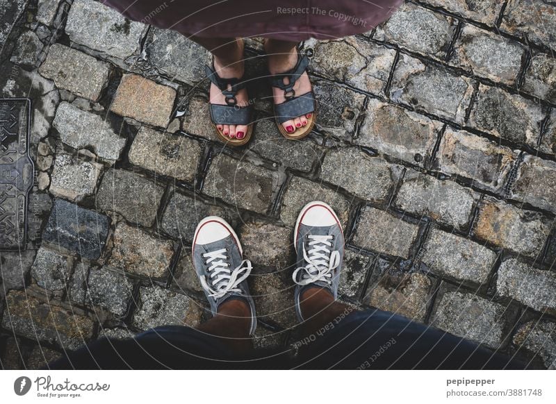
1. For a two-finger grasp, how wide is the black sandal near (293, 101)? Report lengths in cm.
8.5 cm
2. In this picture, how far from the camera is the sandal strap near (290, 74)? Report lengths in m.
0.955 m
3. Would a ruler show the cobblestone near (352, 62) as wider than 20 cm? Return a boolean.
false
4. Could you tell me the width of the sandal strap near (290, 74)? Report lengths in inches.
1.1 in
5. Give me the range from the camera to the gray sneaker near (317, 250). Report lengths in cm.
100.2 cm
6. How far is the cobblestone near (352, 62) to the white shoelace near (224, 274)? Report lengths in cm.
53.5 cm
